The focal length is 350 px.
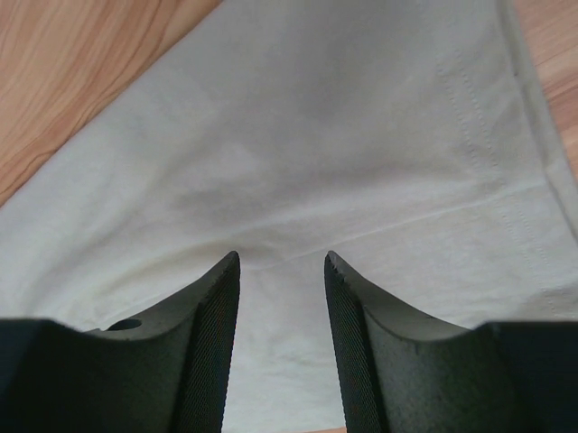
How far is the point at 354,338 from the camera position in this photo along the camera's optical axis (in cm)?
8.5

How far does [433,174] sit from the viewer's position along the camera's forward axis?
159 mm

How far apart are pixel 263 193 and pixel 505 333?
0.154 m

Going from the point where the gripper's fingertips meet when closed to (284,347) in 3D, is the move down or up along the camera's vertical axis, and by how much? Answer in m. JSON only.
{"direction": "down", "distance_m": 0.080}

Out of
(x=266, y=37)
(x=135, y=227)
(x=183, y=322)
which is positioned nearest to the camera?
(x=183, y=322)

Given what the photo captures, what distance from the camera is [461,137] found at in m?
0.147

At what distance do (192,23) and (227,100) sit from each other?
0.107 feet

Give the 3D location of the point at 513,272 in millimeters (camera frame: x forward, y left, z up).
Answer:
(184, -122, -31)

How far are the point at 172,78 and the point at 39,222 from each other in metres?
0.150

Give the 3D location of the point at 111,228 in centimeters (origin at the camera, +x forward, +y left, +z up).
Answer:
(22.0, 11.0, -0.9)

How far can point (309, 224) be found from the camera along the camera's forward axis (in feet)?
0.622

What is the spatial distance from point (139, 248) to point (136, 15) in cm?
13.8

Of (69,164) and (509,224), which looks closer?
(509,224)

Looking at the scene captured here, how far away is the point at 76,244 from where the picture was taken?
0.235 m

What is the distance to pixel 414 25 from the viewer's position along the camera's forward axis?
126 millimetres

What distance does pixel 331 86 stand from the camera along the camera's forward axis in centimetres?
14.4

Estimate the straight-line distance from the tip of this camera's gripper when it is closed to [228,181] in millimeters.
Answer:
58

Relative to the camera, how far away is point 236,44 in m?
0.140

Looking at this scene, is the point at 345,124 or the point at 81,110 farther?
the point at 81,110

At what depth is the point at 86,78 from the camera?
16.3 centimetres

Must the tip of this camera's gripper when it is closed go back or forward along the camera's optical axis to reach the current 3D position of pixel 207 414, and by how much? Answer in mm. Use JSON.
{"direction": "back", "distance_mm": 65}

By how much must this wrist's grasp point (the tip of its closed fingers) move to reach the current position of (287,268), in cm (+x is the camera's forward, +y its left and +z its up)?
(6.4, -0.3, -1.2)

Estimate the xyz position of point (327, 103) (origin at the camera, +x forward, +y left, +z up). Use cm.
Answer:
(14.9, -1.8, 4.8)

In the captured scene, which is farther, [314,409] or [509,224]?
[314,409]

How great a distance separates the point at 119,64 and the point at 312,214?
11.5cm

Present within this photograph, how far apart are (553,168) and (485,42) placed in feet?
0.209

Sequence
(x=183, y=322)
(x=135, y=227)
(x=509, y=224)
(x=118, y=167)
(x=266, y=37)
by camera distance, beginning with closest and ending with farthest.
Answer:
(x=183, y=322) < (x=266, y=37) < (x=509, y=224) < (x=118, y=167) < (x=135, y=227)
